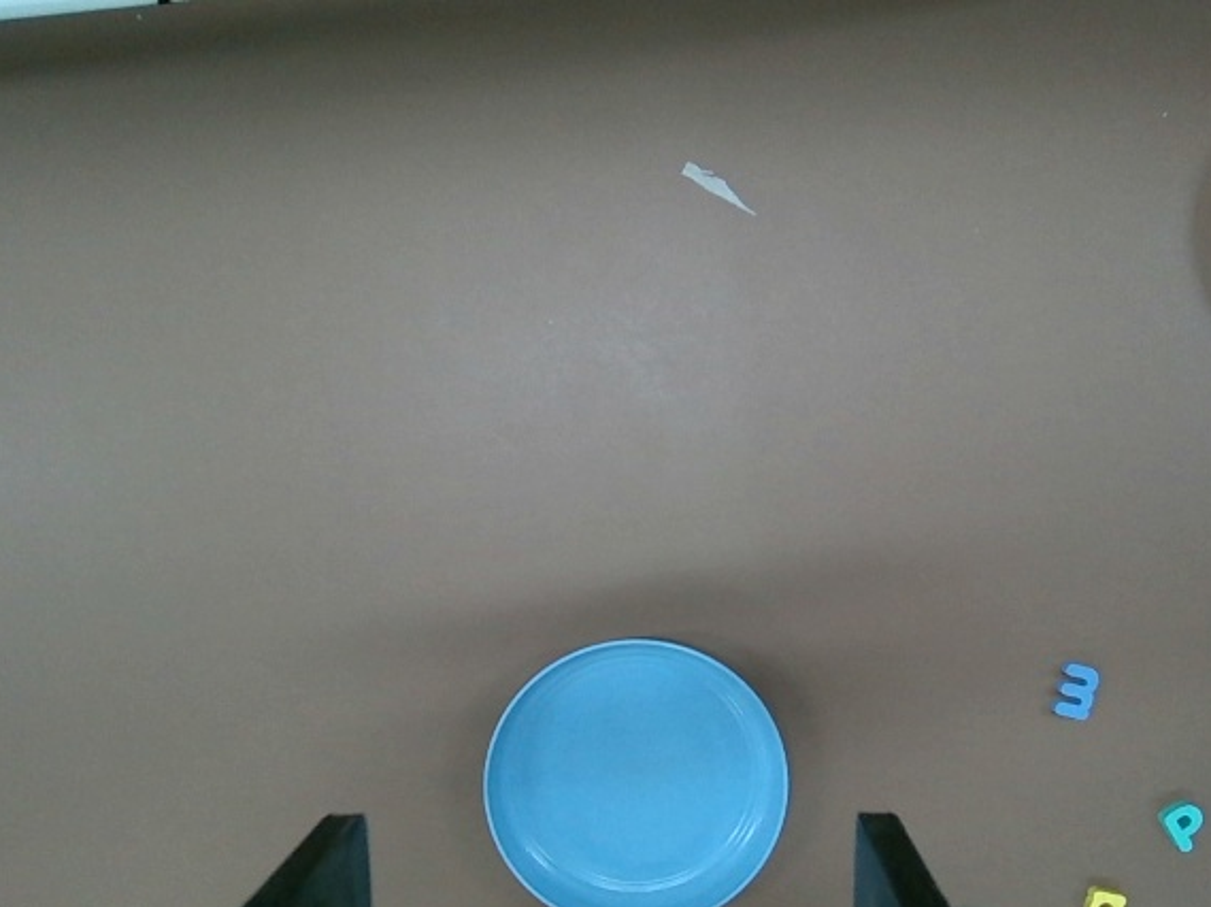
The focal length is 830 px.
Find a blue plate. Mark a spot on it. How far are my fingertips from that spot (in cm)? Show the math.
Where the fingertips would meet: pixel (614, 832), depth: about 16.4 cm
Blue plate: pixel (639, 761), depth: about 55.2 cm
Ahead = object depth - fingertip depth = 55.2 - 16.4 = 38.8 cm
Right of the fingertips: about -0.8 cm
Down from the fingertips: about 9.9 cm
Total distance = sqrt(ahead^2 + right^2 + down^2) = sqrt(38.8^2 + (-0.8)^2 + 9.9^2) = 40.1 cm
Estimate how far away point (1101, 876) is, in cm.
57.3
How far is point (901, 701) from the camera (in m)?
0.559
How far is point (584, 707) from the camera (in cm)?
54.8
